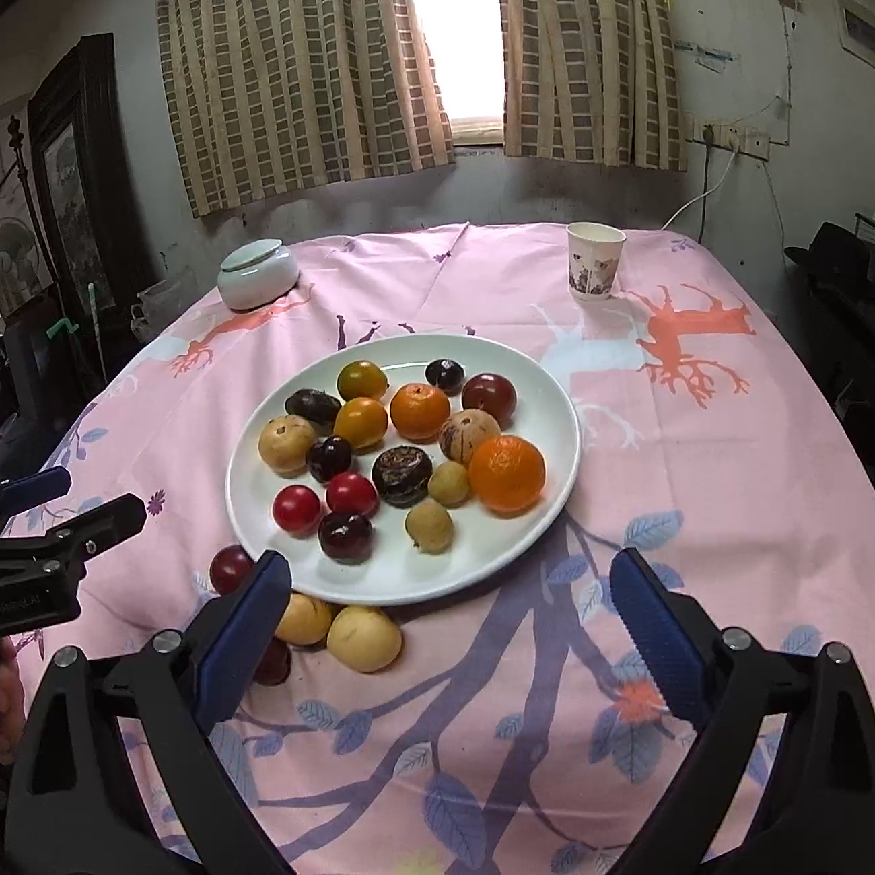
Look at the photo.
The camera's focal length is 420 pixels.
- 6 cm of clearance, enough for the large orange seen at [505, 466]? True or false?
- True
- What's the distance from my viewpoint to the white plate? (in cm)
- 23.5 cm
- From the camera's point of view, is the pale ceramic jar or the paper cup farther away?
- The pale ceramic jar
